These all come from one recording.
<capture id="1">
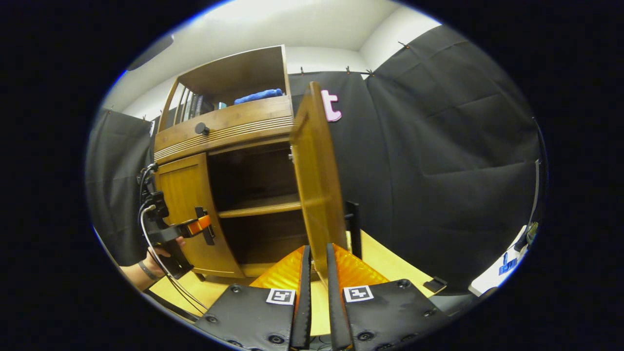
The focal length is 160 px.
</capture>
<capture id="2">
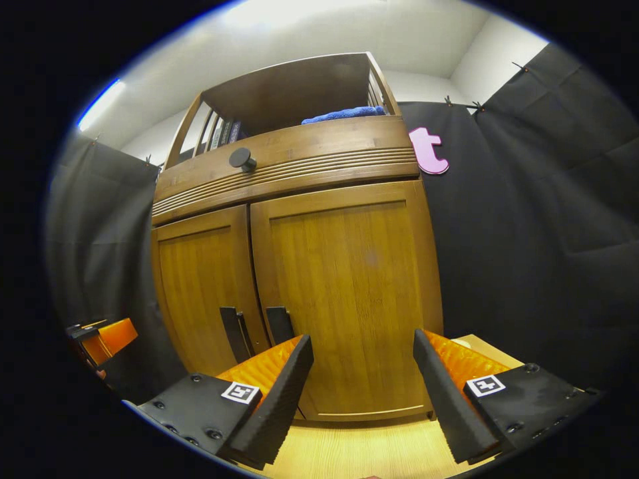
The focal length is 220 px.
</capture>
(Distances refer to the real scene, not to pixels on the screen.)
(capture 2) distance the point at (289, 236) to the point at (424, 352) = 257 millimeters.
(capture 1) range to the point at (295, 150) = 367 millimeters.
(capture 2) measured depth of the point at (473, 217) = 745 millimeters.
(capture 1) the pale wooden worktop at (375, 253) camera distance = 628 millimeters.
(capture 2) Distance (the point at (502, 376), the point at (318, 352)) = 294 millimeters.
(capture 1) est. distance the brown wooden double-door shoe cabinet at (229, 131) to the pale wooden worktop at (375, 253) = 831 millimeters.
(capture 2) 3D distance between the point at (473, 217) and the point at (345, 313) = 808 millimeters.
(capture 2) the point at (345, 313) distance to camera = 291 millimeters.
